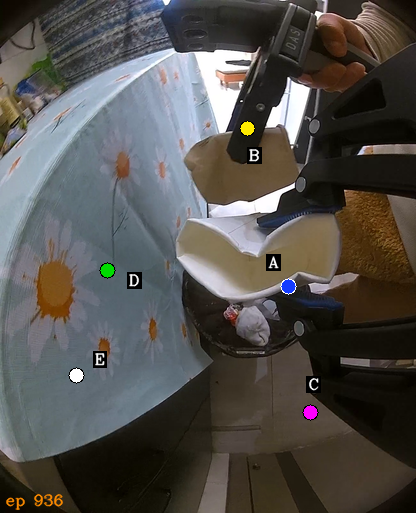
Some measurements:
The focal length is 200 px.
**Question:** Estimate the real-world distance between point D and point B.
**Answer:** Approx. 12.6 cm.

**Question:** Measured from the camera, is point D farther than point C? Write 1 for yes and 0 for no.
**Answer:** 0

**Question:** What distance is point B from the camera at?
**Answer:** Approx. 10.3 cm.

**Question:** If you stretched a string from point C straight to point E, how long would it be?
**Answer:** Approx. 99.3 cm.

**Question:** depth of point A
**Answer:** Approx. 8.2 cm.

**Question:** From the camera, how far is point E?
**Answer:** Approx. 6.6 cm.

